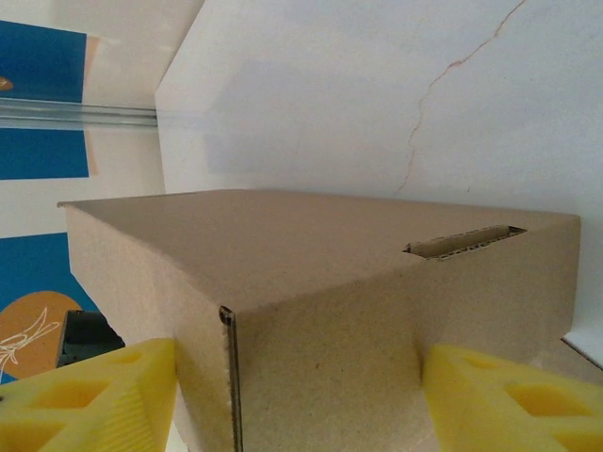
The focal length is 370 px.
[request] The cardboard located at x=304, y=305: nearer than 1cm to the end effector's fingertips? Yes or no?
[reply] no
